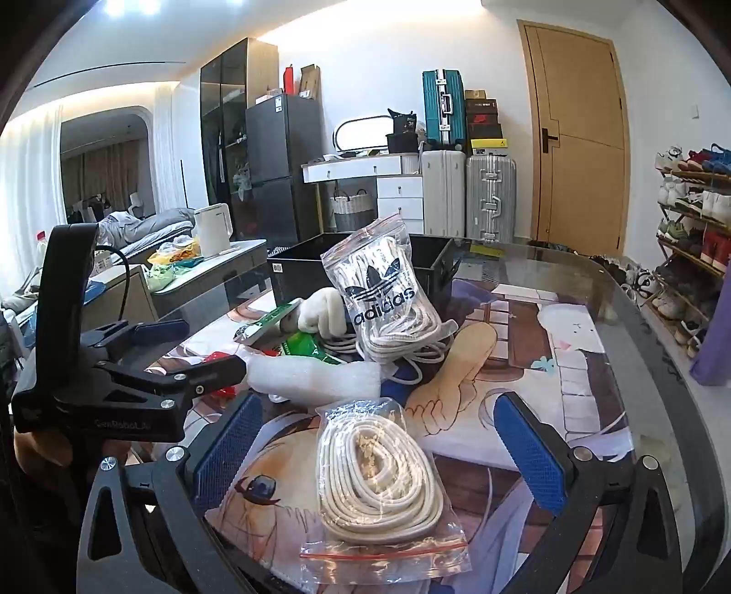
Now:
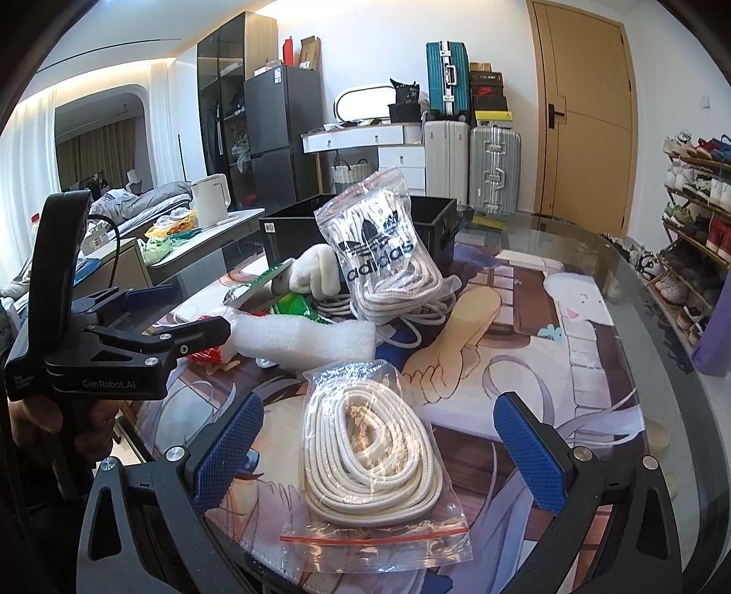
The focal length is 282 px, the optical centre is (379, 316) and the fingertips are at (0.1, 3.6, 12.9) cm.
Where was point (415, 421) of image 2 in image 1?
[418, 452]
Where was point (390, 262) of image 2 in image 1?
[393, 308]
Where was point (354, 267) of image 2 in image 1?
[360, 312]
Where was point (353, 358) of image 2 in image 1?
[361, 396]
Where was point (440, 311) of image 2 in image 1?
[439, 350]
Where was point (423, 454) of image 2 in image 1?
[426, 480]
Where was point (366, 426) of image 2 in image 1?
[374, 456]
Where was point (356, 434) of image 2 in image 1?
[366, 463]
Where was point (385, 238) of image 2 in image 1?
[388, 285]
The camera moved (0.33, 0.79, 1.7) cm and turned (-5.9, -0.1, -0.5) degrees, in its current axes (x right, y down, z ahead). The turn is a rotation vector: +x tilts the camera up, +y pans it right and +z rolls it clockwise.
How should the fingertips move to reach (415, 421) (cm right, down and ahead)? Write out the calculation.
Same point in image 1: (418, 452)
Lens distortion: small
Corrected for the turn = (418, 452) rotated by (5.9, 0.1, 0.5) degrees = (416, 418)
Shift in y = 418 - 421 = -3 px, too small to triangulate
Depth by eye ≈ 12.3 cm
Right of the camera ≈ 1.7 cm
Down from the camera ≈ 4.9 cm
Offset = (right, down, depth) - fingertips = (1.7, 4.9, 12.3) - (0.1, 3.6, 12.9) = (1.6, 1.3, -0.6) cm
If I closed now, would that point be between the fingertips? maybe
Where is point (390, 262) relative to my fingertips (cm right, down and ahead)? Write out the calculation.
Same point in image 1: (393, 308)
Lens distortion: small
Corrected for the turn = (393, 308) rotated by (5.9, 0.1, 0.5) degrees = (394, 279)
Shift in y = 279 - 262 = 17 px
Pixels from centre = 279 - 316 = -37 px
Depth = (focal length × move down - pixels from centre × move ahead) / shift = (282 × 0.79 - (-37) × 1.7) / 17 = (222.78 - (-62.9)) / 17 = 285.68 / 17 = 16.8 cm
Right of the camera = (x - centre x) × depth / focal length = (390 - 379) × 16.8 / 282 = 0.7 cm
Down from the camera = (y - centre y) × depth / focal length = (262 - 316) × 16.8 / 282 = -3.2 cm
Offset = (right, down, depth) - fingertips = (0.7, -3.2, 16.8) - (0.1, 3.6, 12.9) = (0.6, -6.8, 3.9) cm
If I closed now, would that point be between the fingertips? no
